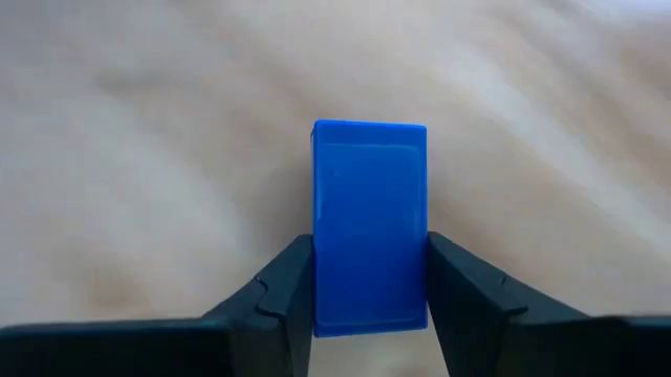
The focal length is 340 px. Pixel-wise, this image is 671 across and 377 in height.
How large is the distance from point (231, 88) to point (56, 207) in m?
0.08

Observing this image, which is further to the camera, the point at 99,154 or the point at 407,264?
the point at 99,154

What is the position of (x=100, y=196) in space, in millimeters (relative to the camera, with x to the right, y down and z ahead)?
(-88, 3, 123)

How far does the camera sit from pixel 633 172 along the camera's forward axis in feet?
0.42

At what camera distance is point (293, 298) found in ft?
0.22

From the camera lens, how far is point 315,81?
126 mm

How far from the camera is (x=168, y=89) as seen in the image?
0.409ft

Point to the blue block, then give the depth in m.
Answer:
[369, 224], 0.097 m

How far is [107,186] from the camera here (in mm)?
123

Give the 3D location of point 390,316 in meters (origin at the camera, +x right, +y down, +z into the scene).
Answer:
(0.014, 0.036, 0.096)

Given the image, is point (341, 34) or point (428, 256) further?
point (341, 34)

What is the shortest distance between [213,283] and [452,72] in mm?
117

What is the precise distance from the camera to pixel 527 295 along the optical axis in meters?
0.07

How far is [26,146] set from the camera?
0.403 feet

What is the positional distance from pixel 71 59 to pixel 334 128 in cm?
10.6

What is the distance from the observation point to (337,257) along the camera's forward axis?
95mm

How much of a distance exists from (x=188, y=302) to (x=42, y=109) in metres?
0.09
